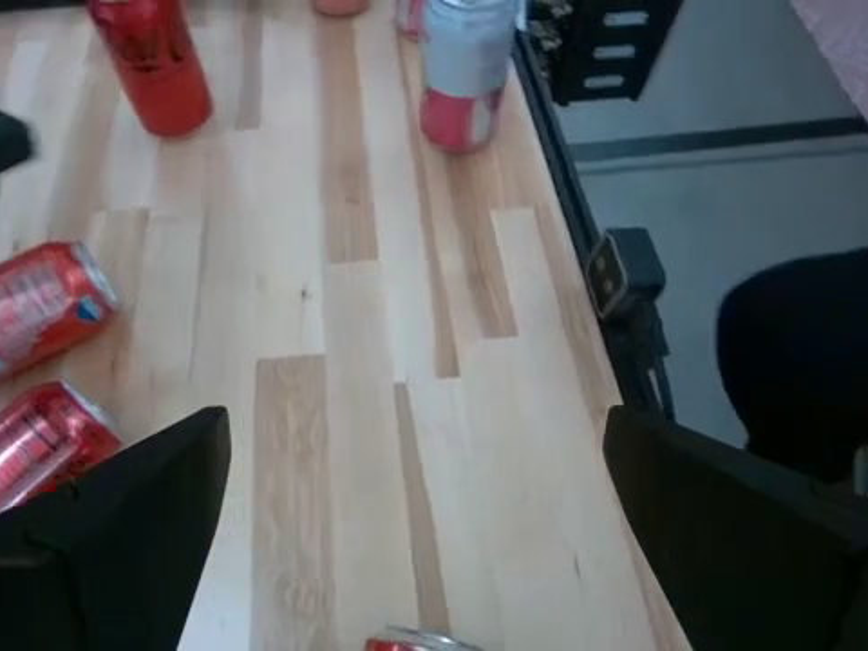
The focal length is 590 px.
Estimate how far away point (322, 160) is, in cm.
48.3
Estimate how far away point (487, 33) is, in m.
0.398
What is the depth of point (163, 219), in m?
0.456
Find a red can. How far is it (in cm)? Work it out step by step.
Pixel: (169, 96)
Edge pixels: (119, 75), (190, 43)
Size in pixels = sqrt((190 - 119)^2 + (75 - 43)^2) = 78 px
Physical size: about 6.0 cm
Depth = focal length * physical size / size in pixels = 590 * 6.0 / 78 = 45.4 cm
